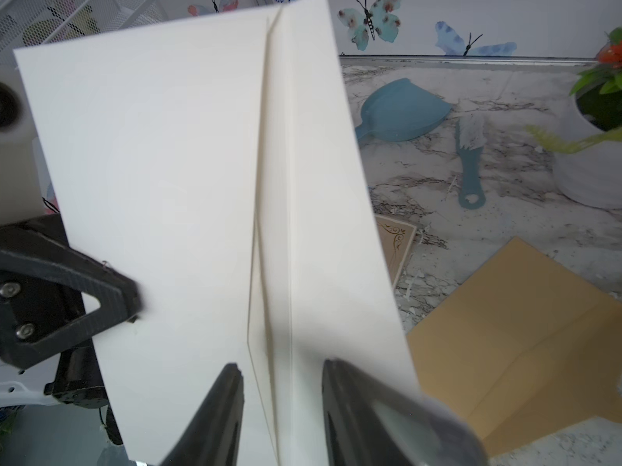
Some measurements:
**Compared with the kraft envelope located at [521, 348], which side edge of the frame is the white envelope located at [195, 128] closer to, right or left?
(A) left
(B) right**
A

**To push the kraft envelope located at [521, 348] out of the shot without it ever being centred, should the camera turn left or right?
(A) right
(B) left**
B

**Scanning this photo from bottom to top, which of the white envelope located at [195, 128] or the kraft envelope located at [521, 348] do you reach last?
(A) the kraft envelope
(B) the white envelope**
B

